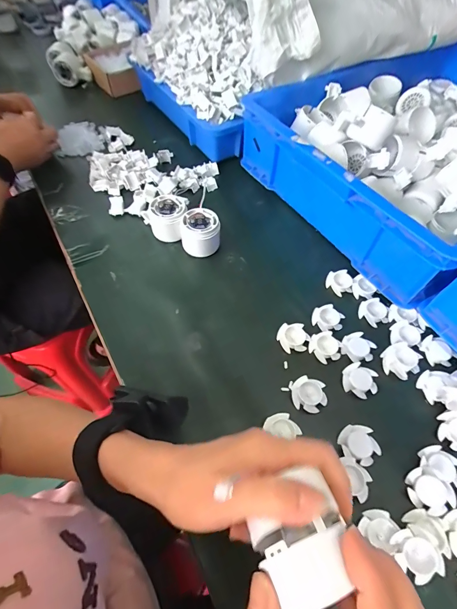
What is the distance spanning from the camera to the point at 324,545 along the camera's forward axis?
16.2cm

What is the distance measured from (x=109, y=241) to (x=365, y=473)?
470 millimetres

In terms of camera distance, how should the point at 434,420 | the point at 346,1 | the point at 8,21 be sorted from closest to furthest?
the point at 434,420
the point at 346,1
the point at 8,21

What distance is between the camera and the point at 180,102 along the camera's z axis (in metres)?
0.57

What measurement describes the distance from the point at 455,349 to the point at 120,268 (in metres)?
0.46

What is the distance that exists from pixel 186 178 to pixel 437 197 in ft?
1.36

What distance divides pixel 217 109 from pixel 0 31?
3.010 feet

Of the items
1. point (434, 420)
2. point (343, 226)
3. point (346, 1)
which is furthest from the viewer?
point (346, 1)

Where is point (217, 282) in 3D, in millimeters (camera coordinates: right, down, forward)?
(-16, -31, 454)

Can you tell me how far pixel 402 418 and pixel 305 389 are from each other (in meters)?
0.12

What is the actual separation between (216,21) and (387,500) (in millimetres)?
798

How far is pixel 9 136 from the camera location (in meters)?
0.52

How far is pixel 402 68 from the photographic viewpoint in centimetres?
63.1

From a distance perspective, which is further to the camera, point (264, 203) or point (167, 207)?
point (264, 203)

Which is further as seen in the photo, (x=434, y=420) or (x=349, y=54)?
(x=349, y=54)

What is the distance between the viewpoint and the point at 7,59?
2.545 feet

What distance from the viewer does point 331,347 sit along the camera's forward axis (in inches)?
15.98

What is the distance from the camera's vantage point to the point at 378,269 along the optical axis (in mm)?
445

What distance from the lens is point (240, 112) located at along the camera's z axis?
0.55 m

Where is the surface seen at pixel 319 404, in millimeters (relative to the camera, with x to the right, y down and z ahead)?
(105, 115, 365)

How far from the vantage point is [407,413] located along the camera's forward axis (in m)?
0.37

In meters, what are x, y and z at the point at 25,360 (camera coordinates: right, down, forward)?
(-0.471, 0.129, 0.733)

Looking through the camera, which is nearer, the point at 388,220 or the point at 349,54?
the point at 388,220
